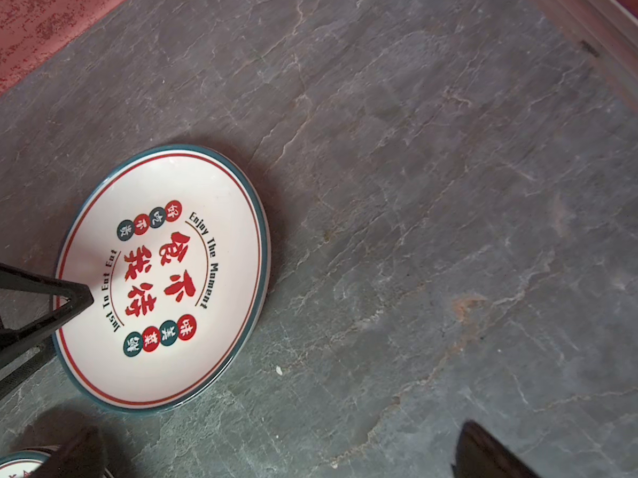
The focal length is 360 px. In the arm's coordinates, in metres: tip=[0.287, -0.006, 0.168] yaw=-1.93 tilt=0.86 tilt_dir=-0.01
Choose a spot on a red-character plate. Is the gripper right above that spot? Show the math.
Red-character plate: at (168, 240)
Where the gripper would land: (359, 404)
Offset right in the image ≈ -0.146 m
Offset up in the image ≈ 0.117 m
Image right, in the arm's axes = (cos(yaw), sin(yaw)) = (cos(-1.93), sin(-1.93)) = (-0.352, -0.936)
Image up, in the arm's axes = (-sin(yaw), cos(yaw)) = (0.936, -0.352)
Move = offset right · image right + offset up · image up = -0.146 · (-0.352, -0.936) + 0.117 · (0.936, -0.352) = (0.161, 0.095) m
New position = tip + move = (0.287, -0.006) + (0.161, 0.095) = (0.448, 0.089) m
Length of the move = √(0.161² + 0.095²) = 0.187 m
Lined up (within 0.02 m)? 0.187 ≥ 0.02, so no
